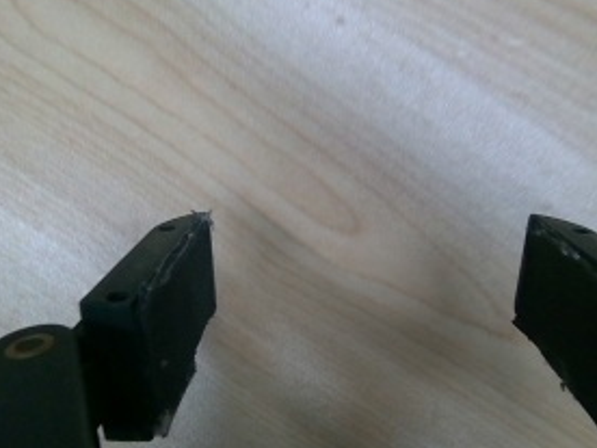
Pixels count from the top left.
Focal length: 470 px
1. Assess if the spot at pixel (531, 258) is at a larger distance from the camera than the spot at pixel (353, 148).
no
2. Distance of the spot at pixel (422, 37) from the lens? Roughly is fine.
12 centimeters
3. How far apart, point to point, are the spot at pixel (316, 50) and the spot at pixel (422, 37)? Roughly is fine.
3 centimeters
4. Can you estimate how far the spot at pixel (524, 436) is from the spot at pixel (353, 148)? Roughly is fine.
9 centimeters
